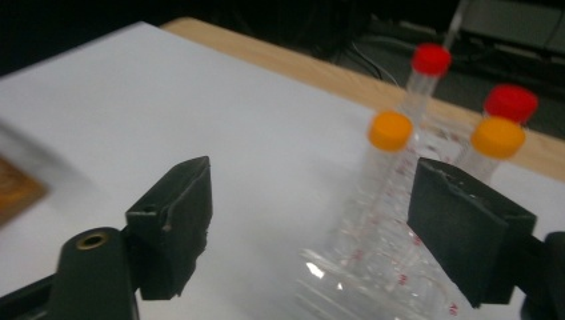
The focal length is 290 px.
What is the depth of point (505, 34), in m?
1.292
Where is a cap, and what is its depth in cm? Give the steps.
Position in the image: (389, 132)
Edge pixels: (382, 150), (397, 112)
Span in pixels = sqrt((397 - 382)^2 + (150 - 112)^2) = 41 px
Physical span ≈ 2.1 cm
Distance from the camera = focal length * physical span / span in pixels = 290 * 2.1 / 41 = 14.9 cm
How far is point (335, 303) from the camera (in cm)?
19.8
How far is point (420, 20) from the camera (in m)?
1.877
